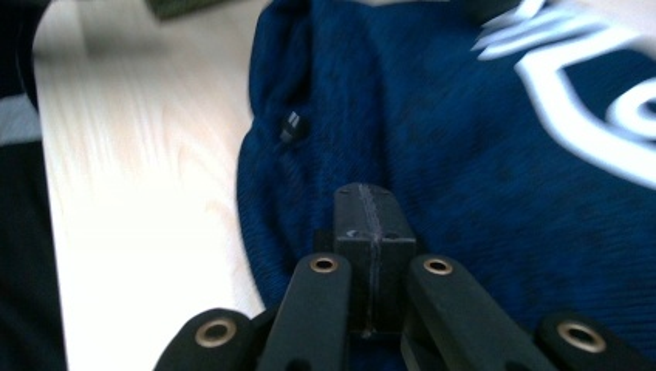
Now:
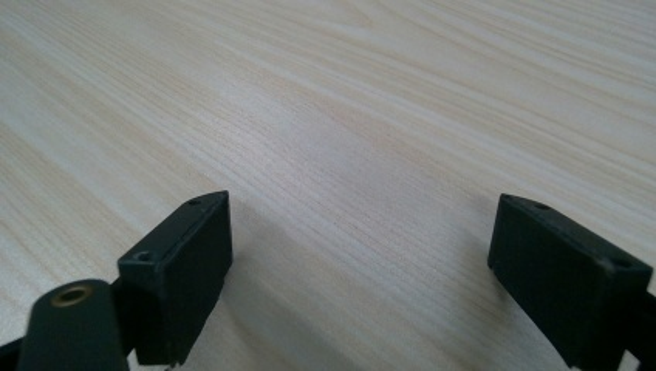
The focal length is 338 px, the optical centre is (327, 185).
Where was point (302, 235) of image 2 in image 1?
out of view
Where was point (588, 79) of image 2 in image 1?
out of view
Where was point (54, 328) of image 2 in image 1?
on the gripper
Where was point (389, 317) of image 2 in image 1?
out of view
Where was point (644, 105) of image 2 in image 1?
out of view
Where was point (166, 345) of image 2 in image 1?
on the gripper
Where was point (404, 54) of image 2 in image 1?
out of view
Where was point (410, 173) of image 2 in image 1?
out of view
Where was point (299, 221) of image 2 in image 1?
out of view
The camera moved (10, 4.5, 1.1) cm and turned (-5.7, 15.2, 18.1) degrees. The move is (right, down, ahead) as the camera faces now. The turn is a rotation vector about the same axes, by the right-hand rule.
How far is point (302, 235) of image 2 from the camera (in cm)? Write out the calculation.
In image 1: out of view, so can't triangulate
Estimated depth ≈ 10.7 cm
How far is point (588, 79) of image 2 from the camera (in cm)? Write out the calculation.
In image 1: out of view, so can't triangulate
Estimated depth ≈ 14.0 cm
